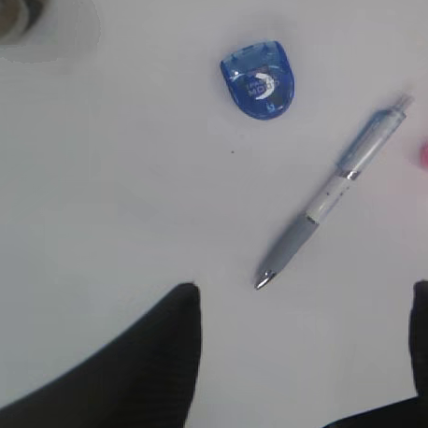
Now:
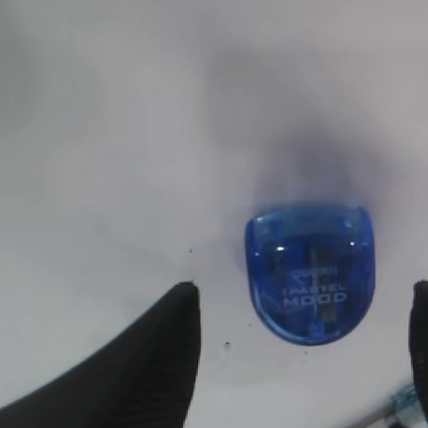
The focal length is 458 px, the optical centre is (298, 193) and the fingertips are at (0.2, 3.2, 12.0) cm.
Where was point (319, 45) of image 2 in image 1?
out of view
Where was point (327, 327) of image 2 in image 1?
[275, 105]
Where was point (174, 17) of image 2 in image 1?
out of view
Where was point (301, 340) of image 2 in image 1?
[265, 117]
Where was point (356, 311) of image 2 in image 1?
[288, 92]
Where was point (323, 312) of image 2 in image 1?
[271, 96]
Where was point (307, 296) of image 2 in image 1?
[260, 87]
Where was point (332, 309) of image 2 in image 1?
[275, 94]
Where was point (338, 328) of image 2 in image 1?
[281, 104]
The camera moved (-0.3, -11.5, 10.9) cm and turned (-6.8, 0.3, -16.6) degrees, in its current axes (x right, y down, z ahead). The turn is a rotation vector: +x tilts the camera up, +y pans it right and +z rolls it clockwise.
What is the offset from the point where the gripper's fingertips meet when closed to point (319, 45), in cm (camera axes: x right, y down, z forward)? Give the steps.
In image 1: out of view, so can't triangulate
Depth by eye ≈ 12.1 cm
Right of the camera = (x - centre x) * depth / focal length = (319 - 298) * 12.1 / 458 = 0.6 cm
Down from the camera = (y - centre y) * depth / focal length = (45 - 193) * 12.1 / 458 = -3.9 cm
Offset = (right, down, depth) - fingertips = (0.6, -3.9, 12.1) - (0.2, 3.2, 12.0) = (0.4, -7.1, 0.1) cm
Between the fingers? no
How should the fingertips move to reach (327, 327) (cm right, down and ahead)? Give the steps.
In image 1: (275, 105)
Lens distortion: small
Corrected for the turn = (275, 105) rotated by (6.8, -0.3, 16.6) degrees = (307, 44)
Shift in y = 44 - 327 = -283 px
Pixels from centre = 44 - 193 = -149 px
Depth = (focal length * move down - pixels from centre * move ahead) / shift = (458 * (-11.5) - (-149) * 10.9) / (-283) = (-5267 - (-1624.1)) / (-283) = -3642.9 / (-283) = 12.9 cm
Right of the camera = (x - centre x) * depth / focal length = (327 - 298) * 12.9 / 458 = 0.8 cm
Down from the camera = (y - centre y) * depth / focal length = (327 - 193) * 12.9 / 458 = 3.8 cm
Offset = (right, down, depth) - fingertips = (0.8, 3.8, 12.9) - (0.2, 3.2, 12.0) = (0.6, 0.6, 0.9) cm
Between the fingers? maybe
